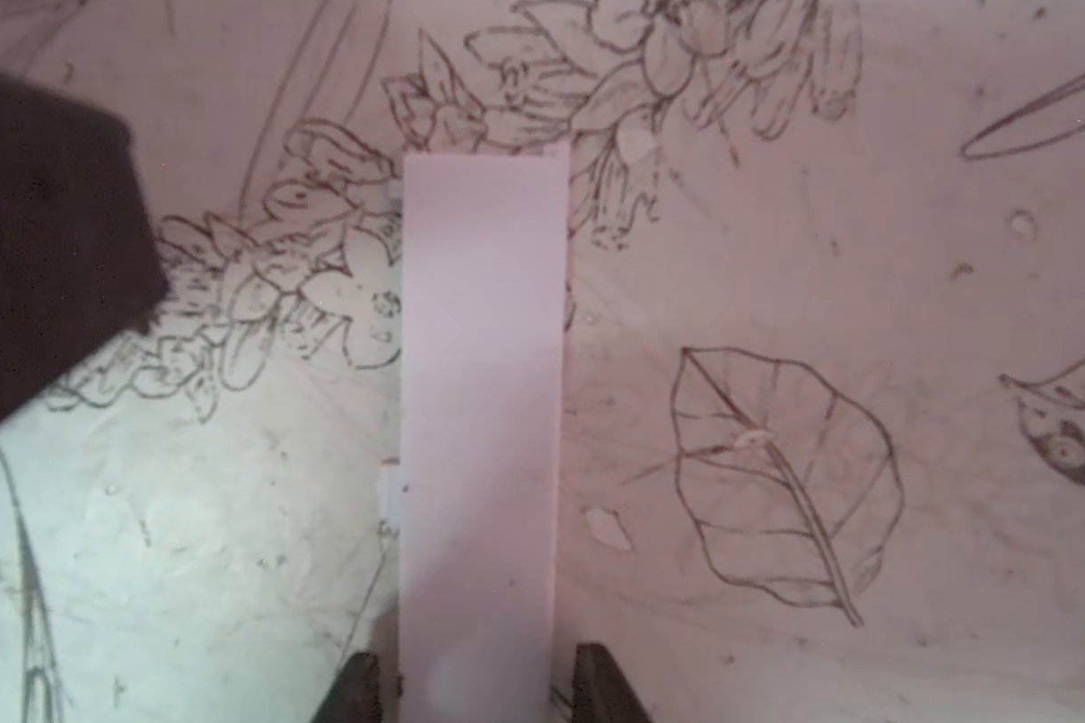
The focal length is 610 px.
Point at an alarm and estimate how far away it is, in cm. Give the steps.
Pixel: (481, 419)
Opposite edges: (399, 473), (558, 477)
Size in the image = √((558 − 399)² + (477 − 473)²) = 159 px
Actual size ≈ 2.4 cm
Distance = focal length × actual size ÷ size in the image = 610 × 2.4 ÷ 159 = 9.2 cm
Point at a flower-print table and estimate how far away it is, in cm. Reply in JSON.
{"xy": [843, 699], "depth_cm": 9.9}
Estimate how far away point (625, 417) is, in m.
0.094
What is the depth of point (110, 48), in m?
0.088
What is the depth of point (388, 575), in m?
0.097
